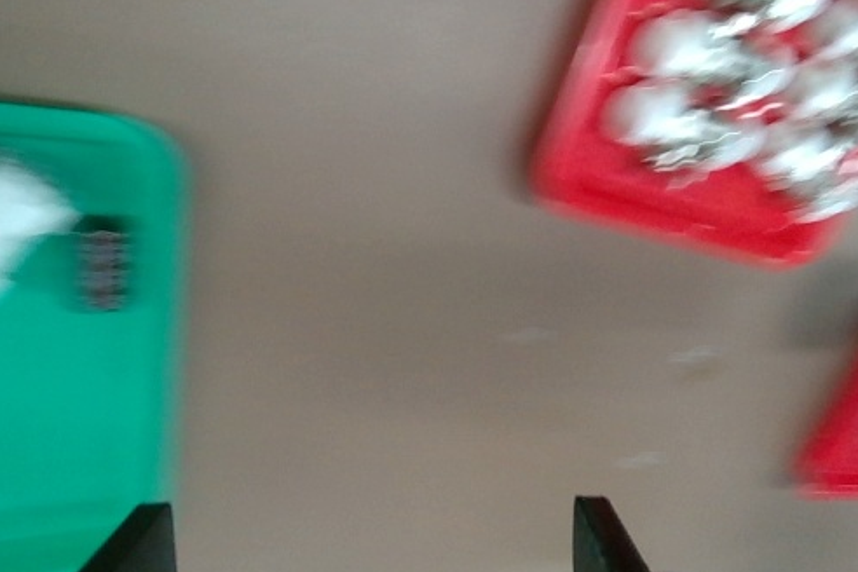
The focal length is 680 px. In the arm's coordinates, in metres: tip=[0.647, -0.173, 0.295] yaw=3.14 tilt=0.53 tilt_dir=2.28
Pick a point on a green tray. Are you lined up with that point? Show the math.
Green tray: at (18, 415)
Where the gripper would land: (226, 152)
Error right in the image ~ -0.156 m
Error up in the image ~ -0.153 m
Image right, in the arm's axes = (cos(yaw), sin(yaw)) = (cos(3.14), sin(3.14)) = (-1.000, 0.002)
Image up, in the arm's axes = (-sin(yaw), cos(yaw)) = (-0.002, -1.000)
Move = error right * image right + error up * image up = -0.156 * (-1.000, 0.002) + (-0.153) * (-0.002, -1.000) = (0.156, 0.153) m
Goal = tip + move = (0.647, -0.173) + (0.156, 0.153) = (0.803, -0.020) m
Distance to move = sqrt(0.156**2 + 0.153**2) = 0.219 m
Lined up (within 0.02 m)? 0.219 >= 0.02, so no
